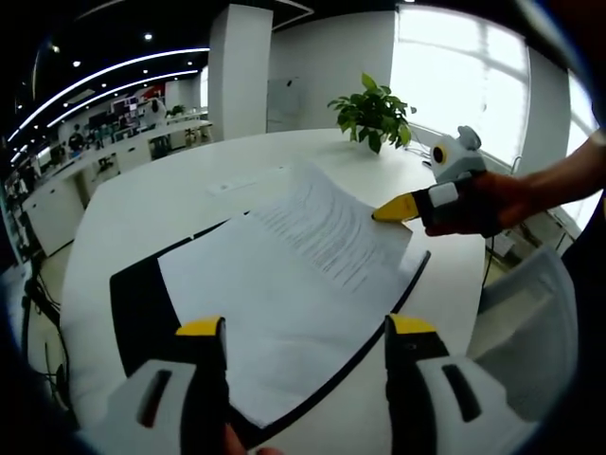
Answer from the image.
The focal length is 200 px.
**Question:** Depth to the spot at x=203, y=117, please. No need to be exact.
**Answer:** Relative to the camera, the spot at x=203, y=117 sits at a depth of 4.1m.

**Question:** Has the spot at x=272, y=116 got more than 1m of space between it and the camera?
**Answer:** yes

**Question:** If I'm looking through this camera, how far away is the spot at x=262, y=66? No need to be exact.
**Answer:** From the lens, the spot at x=262, y=66 is about 2.1m away.

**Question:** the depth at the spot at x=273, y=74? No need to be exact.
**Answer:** From where the picture was taken, the spot at x=273, y=74 is about 2.8m away.

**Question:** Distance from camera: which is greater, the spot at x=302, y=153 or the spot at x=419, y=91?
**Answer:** In this photo, of the spot at x=302, y=153 and the spot at x=419, y=91, the more distant one is the spot at x=419, y=91.

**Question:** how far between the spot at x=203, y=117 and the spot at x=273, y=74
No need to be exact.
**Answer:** The direct distance between the spot at x=203, y=117 and the spot at x=273, y=74 works out to 2.5m.

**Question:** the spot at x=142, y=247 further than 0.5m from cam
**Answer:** no

